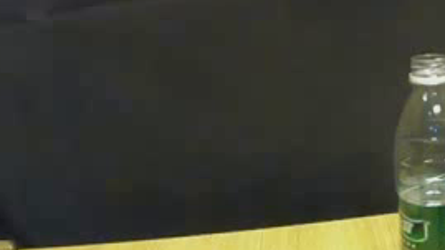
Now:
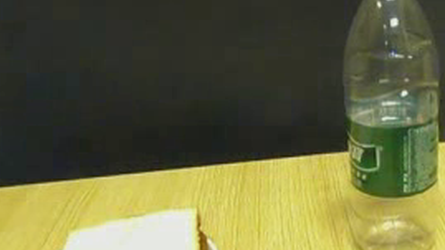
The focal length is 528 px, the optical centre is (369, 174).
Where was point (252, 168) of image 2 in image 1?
[306, 227]
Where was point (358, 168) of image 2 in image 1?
[407, 238]
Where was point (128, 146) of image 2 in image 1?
[186, 205]
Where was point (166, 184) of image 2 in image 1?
[228, 246]
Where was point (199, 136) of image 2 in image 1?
[253, 196]
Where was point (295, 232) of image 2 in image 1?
out of view
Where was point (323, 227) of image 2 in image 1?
out of view
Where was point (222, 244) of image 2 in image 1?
out of view
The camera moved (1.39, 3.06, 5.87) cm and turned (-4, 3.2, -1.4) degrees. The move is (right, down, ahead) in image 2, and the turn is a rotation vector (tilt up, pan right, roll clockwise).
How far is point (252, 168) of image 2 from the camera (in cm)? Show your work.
In image 1: (306, 227)
Lens distortion: too large to triangulate
Depth by eye: about 50.7 cm
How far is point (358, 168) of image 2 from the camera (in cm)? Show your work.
In image 1: (407, 238)
Lens distortion: too large to triangulate
Depth by eye: about 34.2 cm
